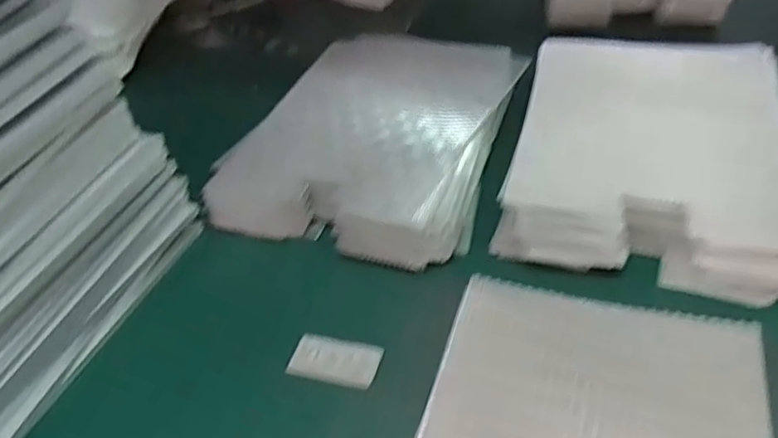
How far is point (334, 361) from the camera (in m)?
0.570
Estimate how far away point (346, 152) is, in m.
0.729
